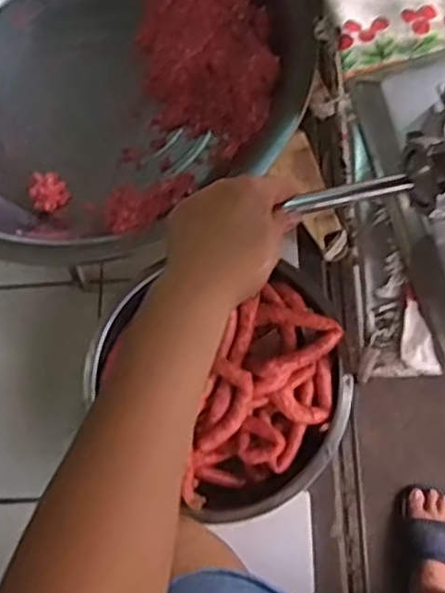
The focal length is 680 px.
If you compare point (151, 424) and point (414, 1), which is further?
point (414, 1)

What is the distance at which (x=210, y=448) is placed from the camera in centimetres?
112.8

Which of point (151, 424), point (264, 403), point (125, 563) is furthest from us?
point (264, 403)

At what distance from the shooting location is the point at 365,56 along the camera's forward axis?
663 mm

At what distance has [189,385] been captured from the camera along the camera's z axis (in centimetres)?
41.4

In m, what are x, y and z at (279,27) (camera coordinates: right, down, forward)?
(0.078, -0.369, 0.889)

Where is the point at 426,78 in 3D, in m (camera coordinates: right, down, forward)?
(0.200, -0.214, 0.632)

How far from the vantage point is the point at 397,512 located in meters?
1.263

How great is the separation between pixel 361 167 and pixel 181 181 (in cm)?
32.9

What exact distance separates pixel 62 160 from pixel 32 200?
9.6 centimetres

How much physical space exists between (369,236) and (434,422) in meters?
0.762

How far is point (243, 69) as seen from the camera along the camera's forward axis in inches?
34.07

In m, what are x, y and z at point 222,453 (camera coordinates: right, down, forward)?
(0.002, 0.260, 1.192)

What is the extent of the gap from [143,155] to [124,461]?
64.0 cm

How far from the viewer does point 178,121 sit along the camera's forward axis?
958 millimetres

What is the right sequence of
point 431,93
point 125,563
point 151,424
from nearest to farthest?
point 125,563, point 151,424, point 431,93

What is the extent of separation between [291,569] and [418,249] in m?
0.780

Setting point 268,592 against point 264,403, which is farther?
point 264,403

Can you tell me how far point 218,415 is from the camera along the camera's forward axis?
1117 mm

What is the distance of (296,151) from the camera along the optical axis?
101.3cm

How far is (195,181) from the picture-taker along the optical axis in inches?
37.05

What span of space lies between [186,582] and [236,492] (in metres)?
0.548

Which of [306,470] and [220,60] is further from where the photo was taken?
[306,470]
